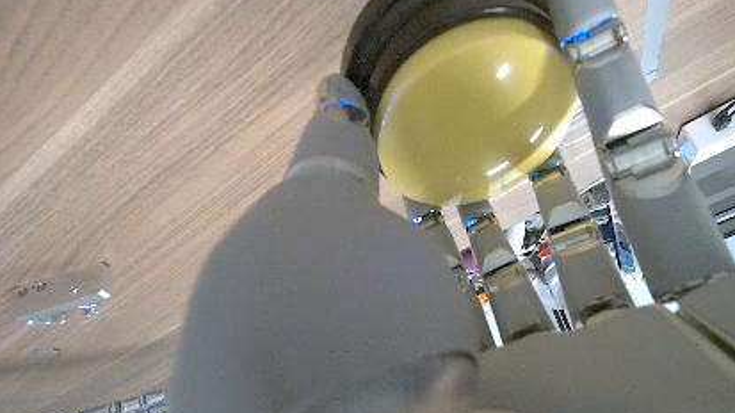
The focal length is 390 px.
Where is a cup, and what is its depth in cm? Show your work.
Position in the image: (61, 291)
Endpoints: (7, 308), (111, 287)
Span in pixels = √((111 − 7)² + (308 − 287)²) = 106 px
Real span ≈ 9.8 cm
Depth = focal length × real span ÷ span in pixels = 390 × 9.8 ÷ 106 = 36.1 cm
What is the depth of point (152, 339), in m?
0.607
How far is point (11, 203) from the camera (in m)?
0.268
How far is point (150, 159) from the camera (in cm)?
27.7
